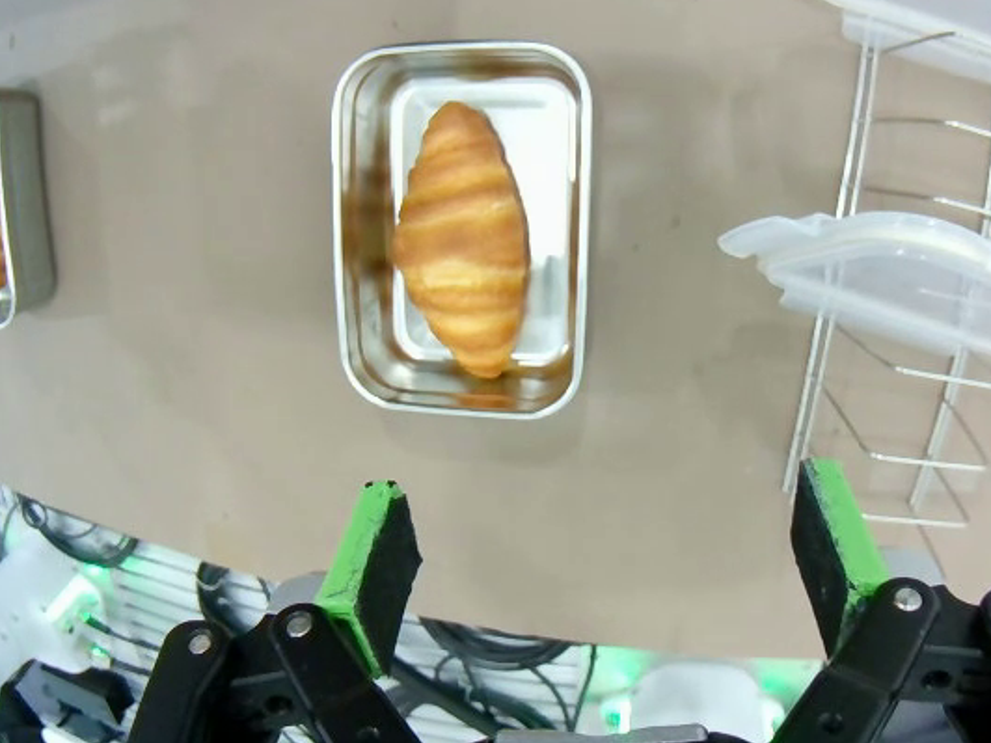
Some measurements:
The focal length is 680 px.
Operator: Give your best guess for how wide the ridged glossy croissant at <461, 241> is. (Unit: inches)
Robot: Approx. 2.7 inches
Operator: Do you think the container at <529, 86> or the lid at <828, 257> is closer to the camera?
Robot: The lid
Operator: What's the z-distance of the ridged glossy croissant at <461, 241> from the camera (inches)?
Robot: Approx. 12.9 inches
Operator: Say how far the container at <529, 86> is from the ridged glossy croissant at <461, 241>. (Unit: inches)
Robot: Approx. 3.8 inches
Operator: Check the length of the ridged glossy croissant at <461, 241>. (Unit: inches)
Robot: Approx. 5.4 inches
